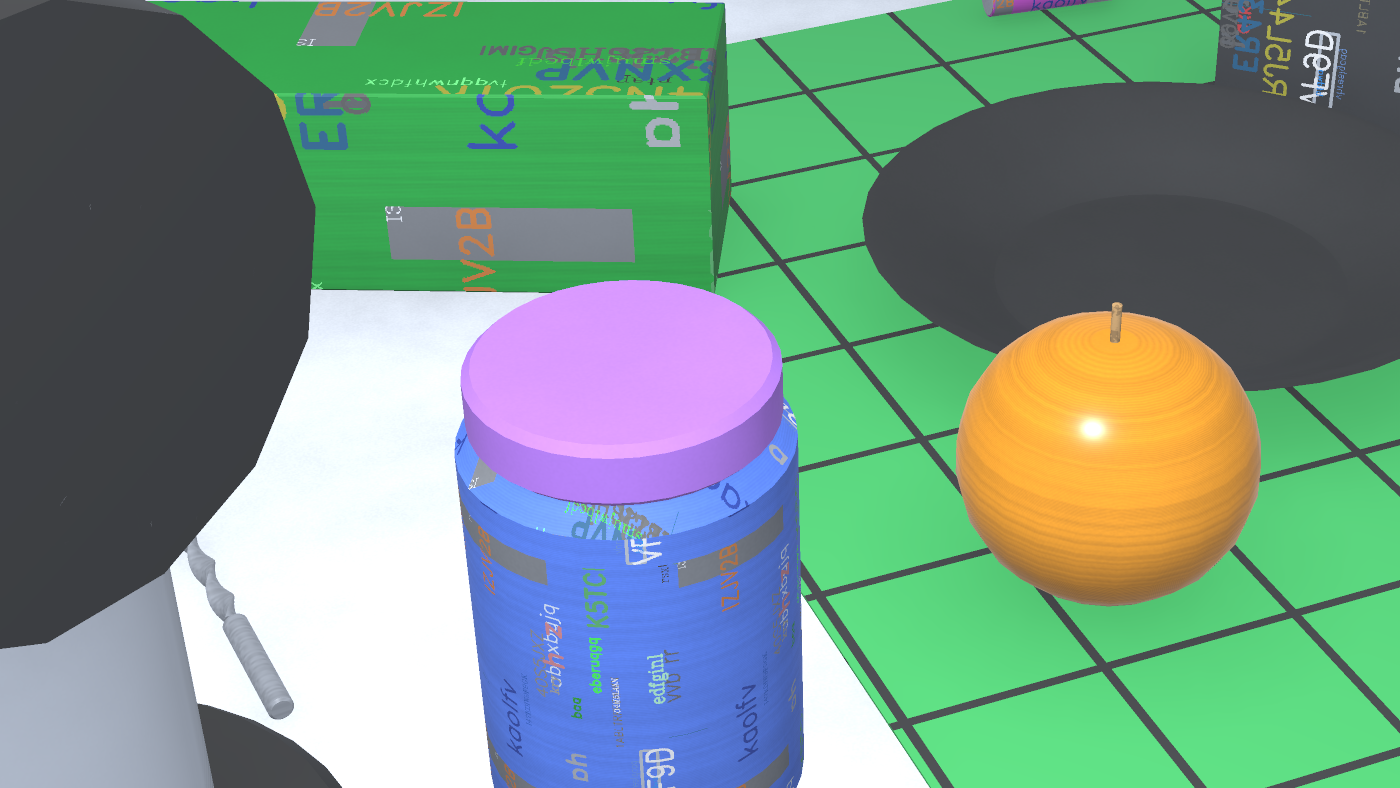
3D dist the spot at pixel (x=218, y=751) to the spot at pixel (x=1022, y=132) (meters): 0.38
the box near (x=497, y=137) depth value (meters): 0.73
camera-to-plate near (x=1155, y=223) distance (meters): 0.77
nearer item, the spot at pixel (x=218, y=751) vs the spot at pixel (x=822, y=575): spot at pixel (x=218, y=751)
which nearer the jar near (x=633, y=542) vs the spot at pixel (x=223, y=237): spot at pixel (x=223, y=237)
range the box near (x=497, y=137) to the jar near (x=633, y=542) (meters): 0.27
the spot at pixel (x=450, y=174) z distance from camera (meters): 0.74
